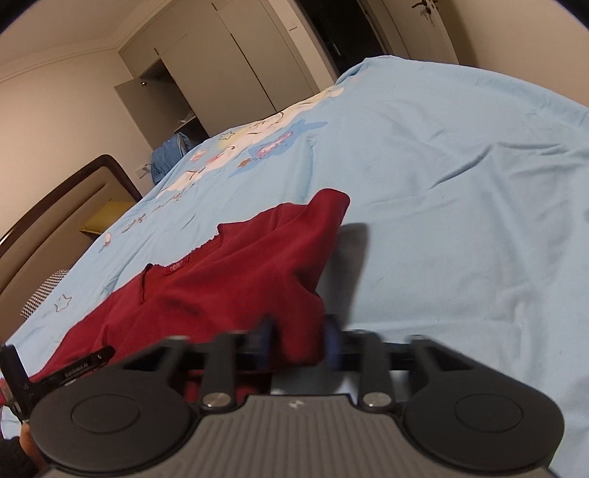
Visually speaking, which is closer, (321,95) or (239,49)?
(321,95)

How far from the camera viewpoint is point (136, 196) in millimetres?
1997

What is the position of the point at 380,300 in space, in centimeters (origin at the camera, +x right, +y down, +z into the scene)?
(5.3, 3.0, 17.0)

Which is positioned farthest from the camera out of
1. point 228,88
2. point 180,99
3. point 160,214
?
point 180,99

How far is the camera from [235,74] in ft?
7.485

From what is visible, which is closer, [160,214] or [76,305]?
[76,305]

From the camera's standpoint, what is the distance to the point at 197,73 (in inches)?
89.95

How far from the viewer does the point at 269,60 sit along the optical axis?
7.084 ft

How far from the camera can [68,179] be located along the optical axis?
1474 millimetres

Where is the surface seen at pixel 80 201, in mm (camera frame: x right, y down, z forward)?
(-1620, -397, 1532)

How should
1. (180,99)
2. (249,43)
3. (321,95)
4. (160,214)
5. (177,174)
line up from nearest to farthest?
(160,214) → (321,95) → (177,174) → (249,43) → (180,99)

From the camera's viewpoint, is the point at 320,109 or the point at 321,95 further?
the point at 321,95

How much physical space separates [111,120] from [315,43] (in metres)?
2.162

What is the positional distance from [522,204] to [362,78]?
95.6 centimetres

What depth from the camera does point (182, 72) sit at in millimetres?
2281

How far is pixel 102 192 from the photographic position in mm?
1714

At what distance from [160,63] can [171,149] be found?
1.214 metres

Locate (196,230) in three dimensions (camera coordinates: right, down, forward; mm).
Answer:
(-185, -43, 472)

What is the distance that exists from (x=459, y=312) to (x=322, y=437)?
0.124 meters

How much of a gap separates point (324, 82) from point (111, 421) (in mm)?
2836

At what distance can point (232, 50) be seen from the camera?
6.890ft

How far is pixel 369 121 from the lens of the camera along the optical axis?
0.440m

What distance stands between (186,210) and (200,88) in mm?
2553
